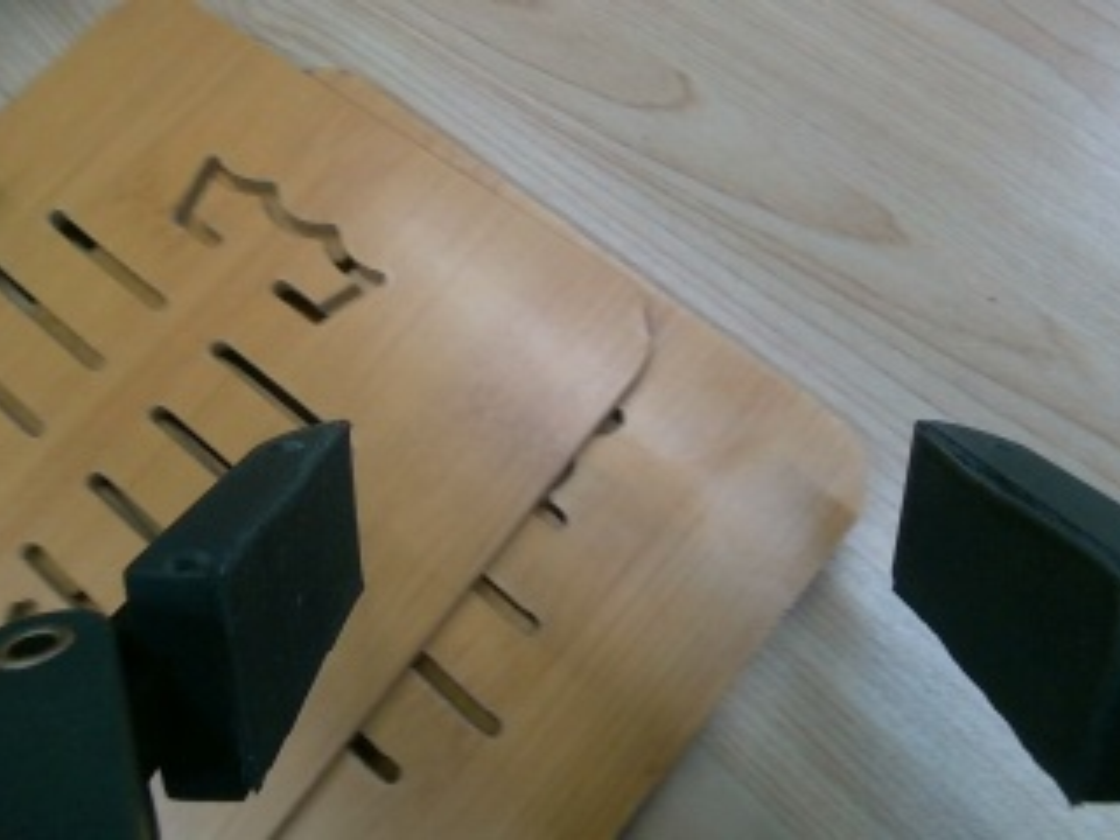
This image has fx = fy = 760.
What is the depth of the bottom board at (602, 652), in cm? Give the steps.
Real span ≈ 3.9 cm
Endpoints: (491, 578), (703, 720)
Apparent span = sqrt((703 - 491)^2 + (720 - 578)^2) = 255 px
Distance from the camera = focal length * real span / apparent span = 760 * 3.9 / 255 = 11.6 cm
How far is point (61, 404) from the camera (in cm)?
13.6
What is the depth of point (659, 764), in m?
0.112
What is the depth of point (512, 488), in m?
0.126
